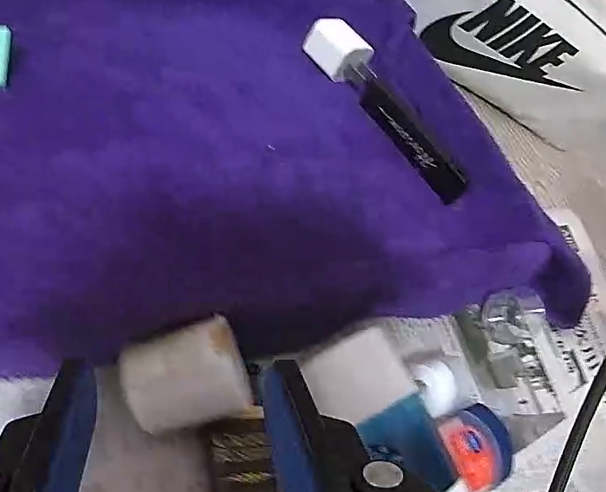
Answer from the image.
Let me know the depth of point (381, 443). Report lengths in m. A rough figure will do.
0.16m

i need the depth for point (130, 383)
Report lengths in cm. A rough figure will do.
14cm

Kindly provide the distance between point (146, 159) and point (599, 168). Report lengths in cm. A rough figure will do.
46cm

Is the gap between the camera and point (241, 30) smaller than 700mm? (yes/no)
yes

